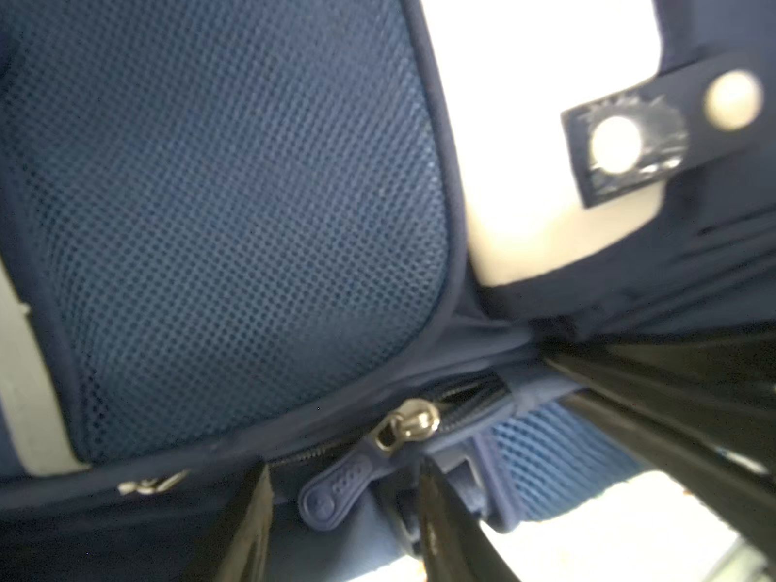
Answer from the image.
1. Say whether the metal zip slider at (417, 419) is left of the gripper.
No.
